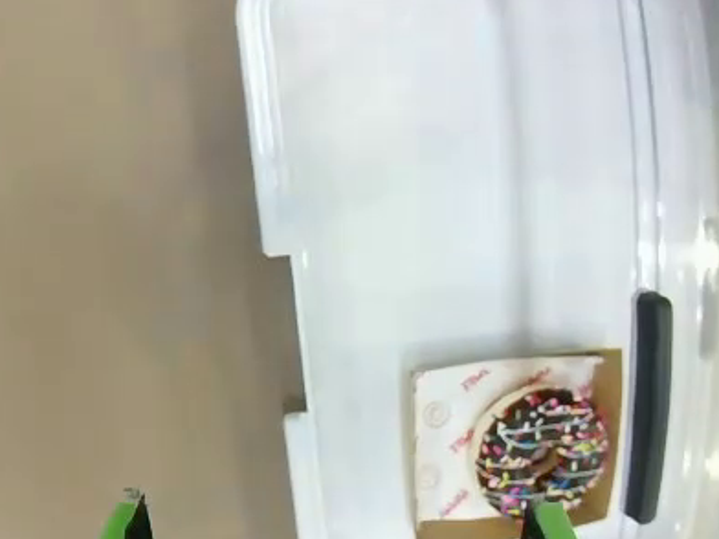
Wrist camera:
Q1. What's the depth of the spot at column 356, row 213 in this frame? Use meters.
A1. 0.399

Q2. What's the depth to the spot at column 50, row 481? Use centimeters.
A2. 40.3

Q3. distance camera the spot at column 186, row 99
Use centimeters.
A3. 37.9

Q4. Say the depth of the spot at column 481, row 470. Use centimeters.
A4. 40.5

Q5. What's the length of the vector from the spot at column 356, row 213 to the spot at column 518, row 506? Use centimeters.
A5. 21.8

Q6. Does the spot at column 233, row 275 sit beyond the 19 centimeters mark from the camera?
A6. Yes

